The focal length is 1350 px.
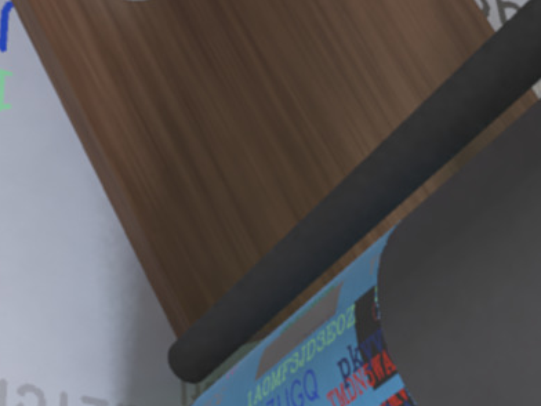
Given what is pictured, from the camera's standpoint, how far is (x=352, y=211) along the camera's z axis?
41.3cm

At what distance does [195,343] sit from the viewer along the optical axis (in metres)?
0.480

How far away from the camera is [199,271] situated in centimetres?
51.2

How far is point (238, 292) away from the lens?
0.459 meters

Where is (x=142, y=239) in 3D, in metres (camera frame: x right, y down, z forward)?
(-0.048, 0.014, 0.508)

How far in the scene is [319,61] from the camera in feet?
2.014

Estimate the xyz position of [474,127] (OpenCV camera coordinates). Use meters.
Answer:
(0.056, -0.021, 0.379)

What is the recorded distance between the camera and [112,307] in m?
0.495

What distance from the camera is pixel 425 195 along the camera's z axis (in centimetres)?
60.2

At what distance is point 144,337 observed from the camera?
49.5 cm

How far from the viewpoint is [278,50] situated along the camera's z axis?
0.603m
